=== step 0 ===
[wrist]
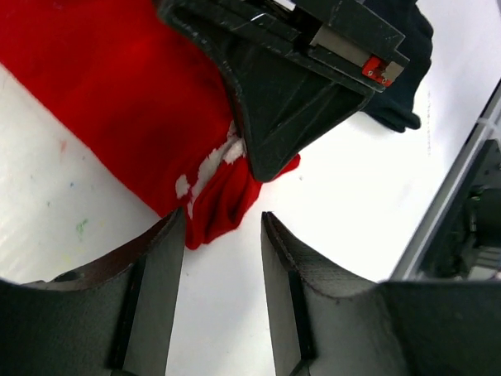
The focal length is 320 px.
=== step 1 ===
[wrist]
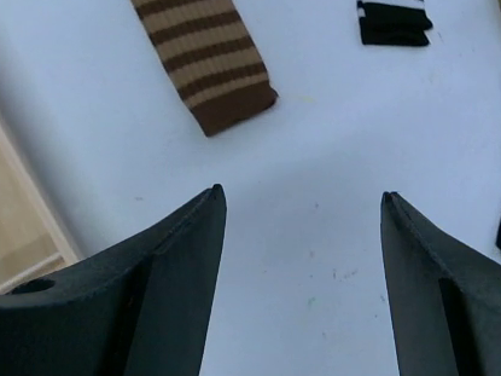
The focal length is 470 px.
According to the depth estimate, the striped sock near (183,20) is 390 mm from the camera.
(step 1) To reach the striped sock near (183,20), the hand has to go left.
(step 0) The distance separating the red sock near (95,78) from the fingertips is 90 mm.
